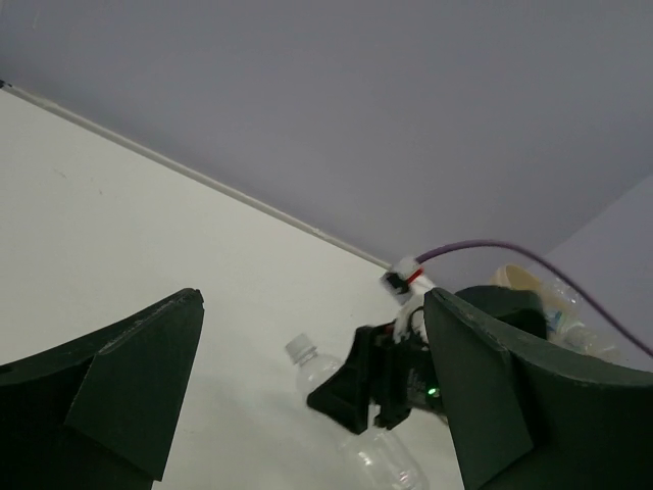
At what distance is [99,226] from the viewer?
538 mm

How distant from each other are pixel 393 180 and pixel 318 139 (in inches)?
7.33

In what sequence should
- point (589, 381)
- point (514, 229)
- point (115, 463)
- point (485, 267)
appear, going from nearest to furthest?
point (589, 381)
point (115, 463)
point (514, 229)
point (485, 267)

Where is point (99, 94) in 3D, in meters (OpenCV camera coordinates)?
(-0.390, -0.265, 0.670)

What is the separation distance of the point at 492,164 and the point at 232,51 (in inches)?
22.08

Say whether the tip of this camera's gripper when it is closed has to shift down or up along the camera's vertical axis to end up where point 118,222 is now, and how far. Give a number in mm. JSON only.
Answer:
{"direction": "up", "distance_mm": 57}

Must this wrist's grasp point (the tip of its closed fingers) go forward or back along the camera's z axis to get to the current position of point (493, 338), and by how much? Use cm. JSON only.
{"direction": "back", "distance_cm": 5.6}

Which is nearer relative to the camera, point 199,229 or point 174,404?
point 174,404

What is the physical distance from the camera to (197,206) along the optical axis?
0.69 metres

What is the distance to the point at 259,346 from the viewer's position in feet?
1.85

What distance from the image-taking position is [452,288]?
43.49 inches

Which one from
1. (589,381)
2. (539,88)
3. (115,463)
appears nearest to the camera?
(589,381)

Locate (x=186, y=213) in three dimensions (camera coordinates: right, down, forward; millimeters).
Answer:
(-239, -62, 665)

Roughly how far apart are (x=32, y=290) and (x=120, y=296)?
0.295 ft

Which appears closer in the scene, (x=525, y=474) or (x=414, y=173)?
(x=525, y=474)

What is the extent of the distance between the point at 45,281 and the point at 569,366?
51.8cm

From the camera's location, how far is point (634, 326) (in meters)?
0.81

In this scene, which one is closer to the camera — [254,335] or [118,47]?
[254,335]

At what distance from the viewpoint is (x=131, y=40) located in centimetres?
61.9

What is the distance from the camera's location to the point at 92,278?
0.48 metres

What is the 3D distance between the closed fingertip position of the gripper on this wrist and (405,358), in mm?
238

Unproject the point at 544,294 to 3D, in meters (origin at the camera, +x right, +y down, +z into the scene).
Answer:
(0.408, 0.083, 0.752)

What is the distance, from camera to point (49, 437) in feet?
0.22

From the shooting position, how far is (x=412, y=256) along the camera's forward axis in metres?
1.00

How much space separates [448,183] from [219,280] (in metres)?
0.53

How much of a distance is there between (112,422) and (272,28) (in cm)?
66.9

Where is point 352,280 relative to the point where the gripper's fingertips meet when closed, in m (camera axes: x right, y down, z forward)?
(0.054, 0.045, 0.691)
